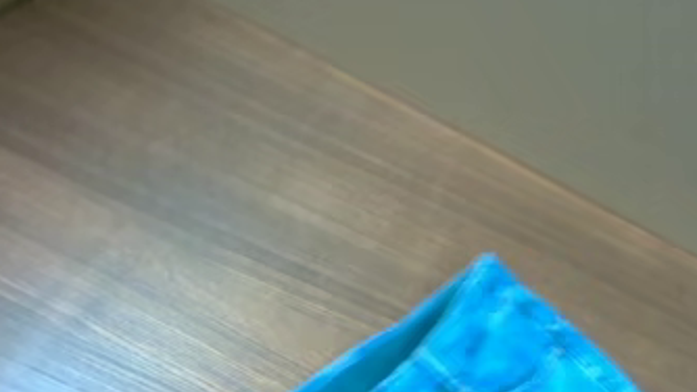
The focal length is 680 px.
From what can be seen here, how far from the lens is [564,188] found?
2.293 ft

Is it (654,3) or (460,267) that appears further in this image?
(460,267)

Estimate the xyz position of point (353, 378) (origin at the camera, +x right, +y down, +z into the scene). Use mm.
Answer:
(5, 143, 533)

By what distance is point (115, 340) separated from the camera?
1.728ft

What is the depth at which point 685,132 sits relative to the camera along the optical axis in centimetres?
58.1

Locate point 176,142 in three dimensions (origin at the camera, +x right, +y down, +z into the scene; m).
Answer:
(-0.151, -0.047, 0.649)

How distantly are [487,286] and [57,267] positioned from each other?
13.66 inches

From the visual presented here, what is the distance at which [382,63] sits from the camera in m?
0.716

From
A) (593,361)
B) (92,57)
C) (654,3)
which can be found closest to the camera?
(654,3)

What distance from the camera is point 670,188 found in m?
0.634

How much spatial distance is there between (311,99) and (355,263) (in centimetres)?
19.9

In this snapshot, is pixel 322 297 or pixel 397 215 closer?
pixel 322 297

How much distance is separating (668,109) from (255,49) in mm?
422

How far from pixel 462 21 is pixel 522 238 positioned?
0.215 metres

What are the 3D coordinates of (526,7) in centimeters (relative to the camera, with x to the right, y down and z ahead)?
(15.6, -16.5, 58.1)

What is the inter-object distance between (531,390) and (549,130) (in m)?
0.262

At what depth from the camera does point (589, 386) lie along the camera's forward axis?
1.835 feet

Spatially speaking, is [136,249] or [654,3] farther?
[136,249]

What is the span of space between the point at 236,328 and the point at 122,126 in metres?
0.225

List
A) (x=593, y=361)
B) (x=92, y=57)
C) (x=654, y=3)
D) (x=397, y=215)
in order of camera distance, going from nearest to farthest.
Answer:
(x=654, y=3), (x=593, y=361), (x=397, y=215), (x=92, y=57)

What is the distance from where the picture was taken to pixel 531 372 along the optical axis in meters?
0.559

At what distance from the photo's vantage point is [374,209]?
0.641m

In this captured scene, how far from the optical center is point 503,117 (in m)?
0.681
